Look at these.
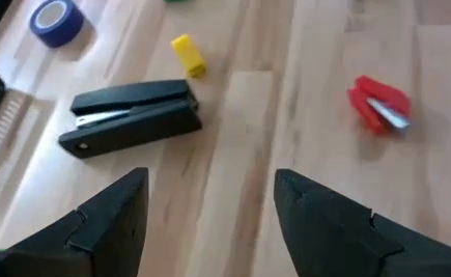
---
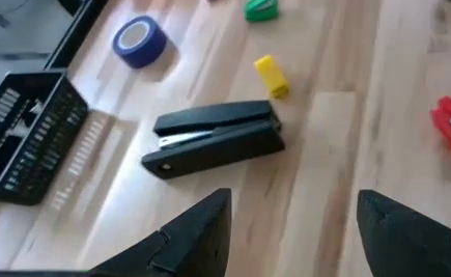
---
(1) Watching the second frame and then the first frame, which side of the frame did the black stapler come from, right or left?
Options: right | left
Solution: right
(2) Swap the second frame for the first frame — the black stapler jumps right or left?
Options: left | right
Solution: left
